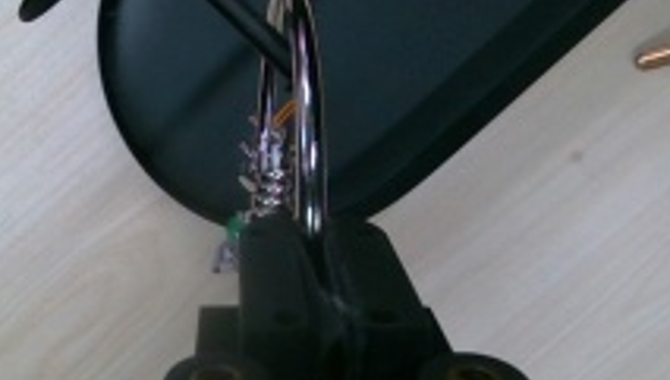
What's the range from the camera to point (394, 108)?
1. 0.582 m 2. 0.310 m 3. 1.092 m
2
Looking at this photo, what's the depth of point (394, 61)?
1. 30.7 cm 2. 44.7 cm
1
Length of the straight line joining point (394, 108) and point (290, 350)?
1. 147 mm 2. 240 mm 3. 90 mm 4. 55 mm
2
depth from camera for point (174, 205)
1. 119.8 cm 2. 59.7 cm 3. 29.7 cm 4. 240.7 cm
3
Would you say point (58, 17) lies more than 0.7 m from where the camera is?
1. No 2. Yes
1
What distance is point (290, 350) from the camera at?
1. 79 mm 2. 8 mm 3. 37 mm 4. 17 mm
1
